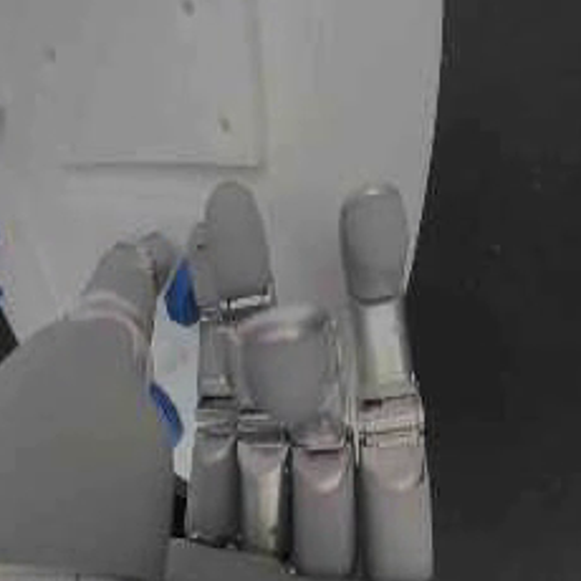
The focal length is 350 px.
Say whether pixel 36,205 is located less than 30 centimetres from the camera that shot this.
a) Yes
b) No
a)
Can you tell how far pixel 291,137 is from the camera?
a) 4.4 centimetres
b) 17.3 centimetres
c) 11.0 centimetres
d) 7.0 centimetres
c)
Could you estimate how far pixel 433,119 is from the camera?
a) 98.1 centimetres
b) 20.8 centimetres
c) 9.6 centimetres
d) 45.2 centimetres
c)
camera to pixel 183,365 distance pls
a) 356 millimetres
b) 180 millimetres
b)
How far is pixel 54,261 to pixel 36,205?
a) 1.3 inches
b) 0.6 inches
a)
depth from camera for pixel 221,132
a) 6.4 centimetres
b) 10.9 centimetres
b)
